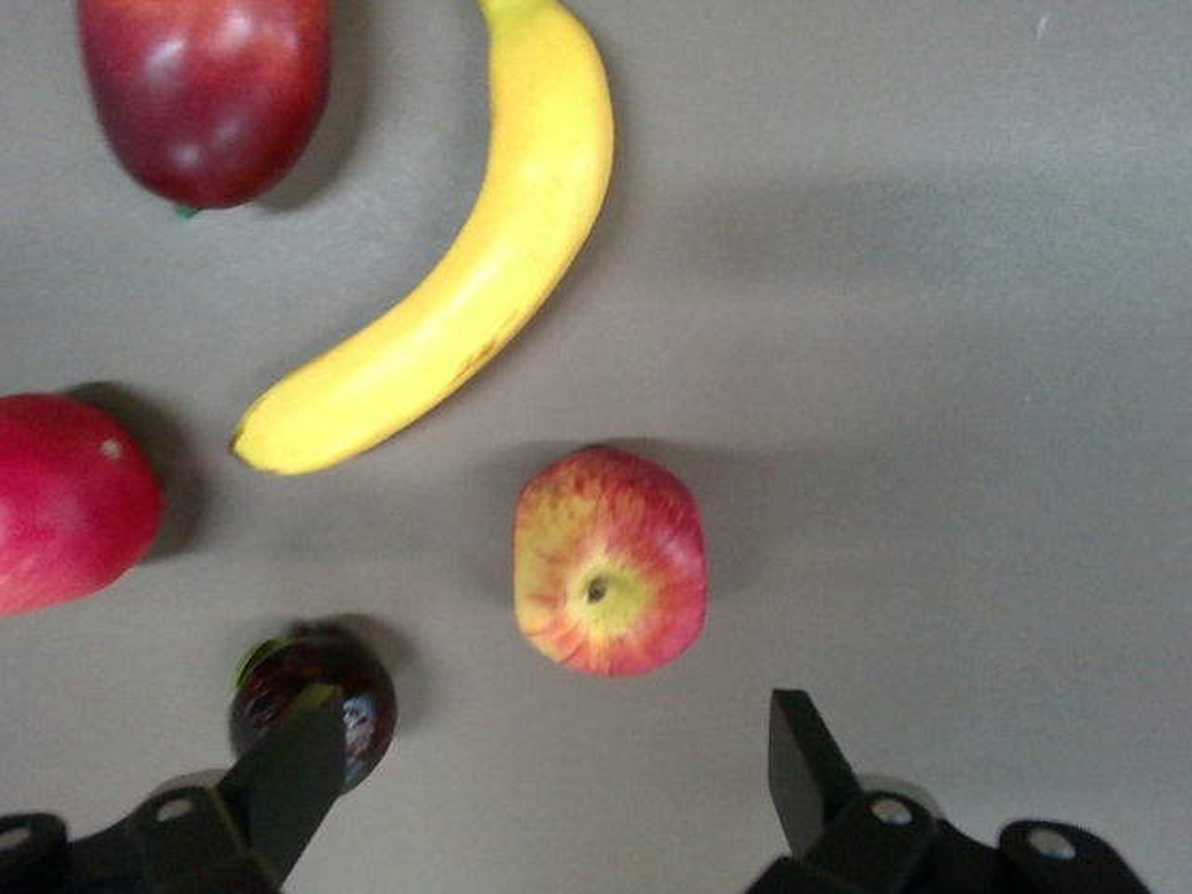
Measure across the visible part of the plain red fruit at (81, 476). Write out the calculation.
Real span ≈ 6.7 cm
Edges: (81, 403), (81, 596)
Apparent span = 596 - 403 = 193 px
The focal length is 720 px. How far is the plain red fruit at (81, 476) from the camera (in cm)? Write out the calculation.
Depth = focal length × real span / apparent span = 720 × 6.7 / 193 = 25.0 cm
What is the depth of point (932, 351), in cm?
26.1
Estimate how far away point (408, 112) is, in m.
0.243
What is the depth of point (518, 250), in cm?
21.9
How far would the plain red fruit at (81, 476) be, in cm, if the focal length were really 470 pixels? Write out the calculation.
Depth = focal length × real span / apparent span = 470 × 6.7 / 193 = 16.3 cm
